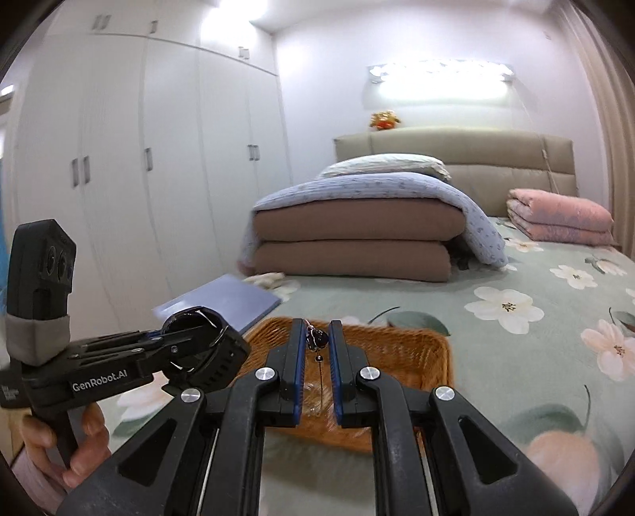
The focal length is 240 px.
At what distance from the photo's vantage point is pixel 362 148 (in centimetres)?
157.7

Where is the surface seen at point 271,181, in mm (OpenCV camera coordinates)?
(-365, -664, 1860)

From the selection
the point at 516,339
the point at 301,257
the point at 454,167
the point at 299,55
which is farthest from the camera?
the point at 299,55

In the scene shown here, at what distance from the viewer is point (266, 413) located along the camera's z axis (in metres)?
0.07

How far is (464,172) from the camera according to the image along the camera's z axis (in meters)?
1.30

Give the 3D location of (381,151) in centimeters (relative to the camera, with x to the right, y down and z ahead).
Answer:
(45.3, -78.2, 152.0)

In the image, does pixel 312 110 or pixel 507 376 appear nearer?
pixel 507 376

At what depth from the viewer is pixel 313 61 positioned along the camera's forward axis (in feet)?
5.31

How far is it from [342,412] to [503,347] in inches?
15.70

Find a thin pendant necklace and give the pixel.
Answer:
(316,341)

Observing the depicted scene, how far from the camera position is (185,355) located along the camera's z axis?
14.7 cm

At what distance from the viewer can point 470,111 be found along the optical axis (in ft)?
4.15

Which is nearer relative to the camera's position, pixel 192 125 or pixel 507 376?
pixel 507 376

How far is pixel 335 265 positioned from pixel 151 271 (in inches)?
37.50

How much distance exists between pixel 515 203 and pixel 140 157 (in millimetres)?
2010

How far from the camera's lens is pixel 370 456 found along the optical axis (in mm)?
199

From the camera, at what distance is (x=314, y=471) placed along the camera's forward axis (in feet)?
0.62

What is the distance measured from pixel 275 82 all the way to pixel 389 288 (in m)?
2.18
